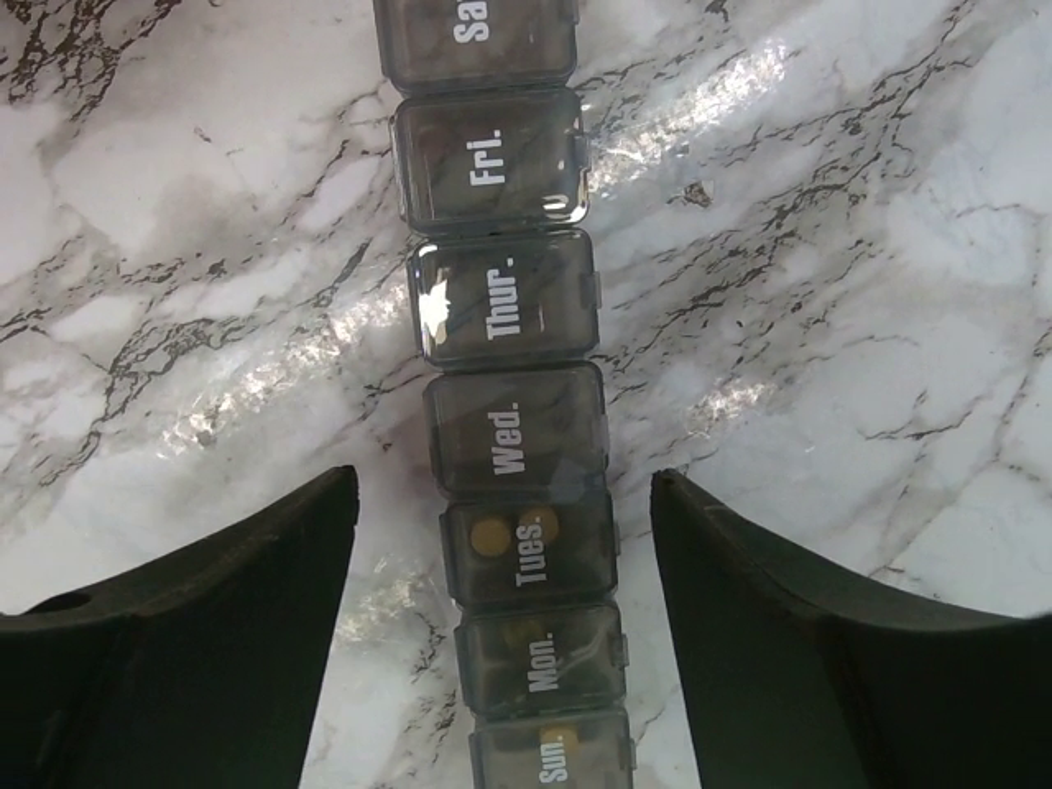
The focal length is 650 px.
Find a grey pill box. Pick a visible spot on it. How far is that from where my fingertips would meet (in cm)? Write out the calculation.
Where the fingertips would meet: at (502, 483), depth ~ 14.9 cm
Grey pill box: at (498, 299), depth ~ 13.5 cm
Forward = object depth - fingertip depth = 13.5 - 14.9 = -1.4 cm
Right of the fingertips ~ 0.0 cm
Down from the fingertips ~ -4.0 cm
Total distance = sqrt(forward**2 + right**2 + down**2) = sqrt((-1.4)**2 + 0.0**2 + (-4.0)**2) = 4.2 cm
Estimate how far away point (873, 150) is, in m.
0.157
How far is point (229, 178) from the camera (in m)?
0.152
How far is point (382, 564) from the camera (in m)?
0.170
